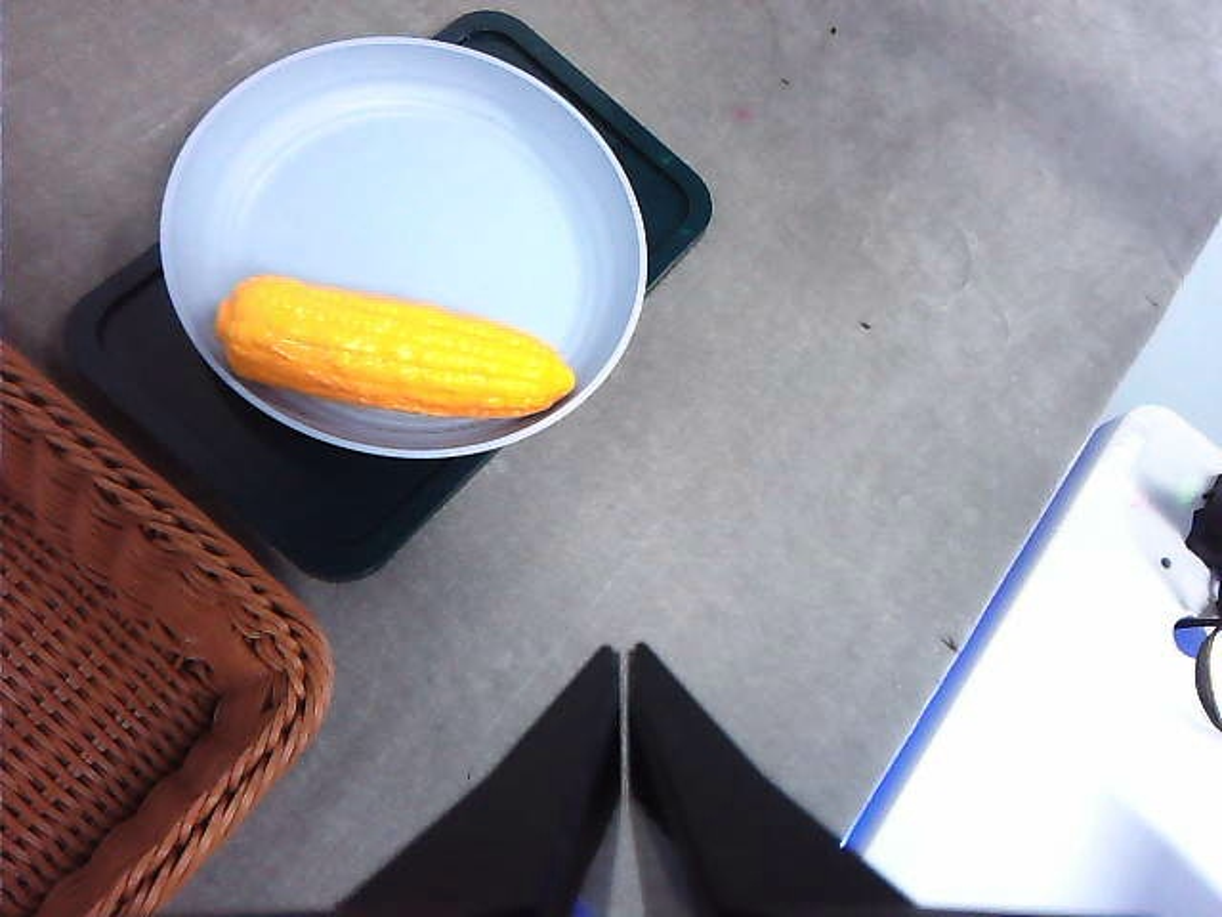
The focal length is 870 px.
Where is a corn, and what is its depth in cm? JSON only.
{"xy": [358, 348], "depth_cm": 33.6}
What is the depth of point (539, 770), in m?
0.09
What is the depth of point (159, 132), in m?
0.40
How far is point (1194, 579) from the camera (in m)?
0.45
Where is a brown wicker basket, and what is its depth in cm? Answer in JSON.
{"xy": [167, 673], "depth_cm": 32.4}
